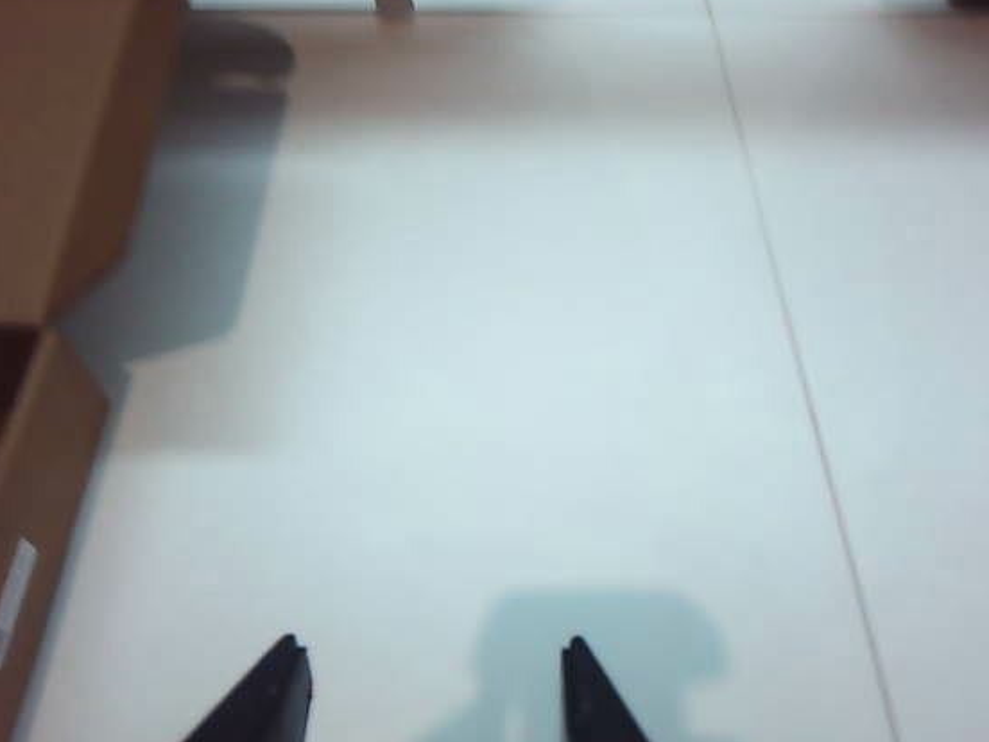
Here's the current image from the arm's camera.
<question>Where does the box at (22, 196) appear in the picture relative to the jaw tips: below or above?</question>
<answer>above</answer>
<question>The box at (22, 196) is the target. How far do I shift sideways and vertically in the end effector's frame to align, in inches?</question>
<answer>7.9 left / 1.6 down</answer>
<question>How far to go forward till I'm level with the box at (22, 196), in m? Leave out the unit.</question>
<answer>0.255</answer>
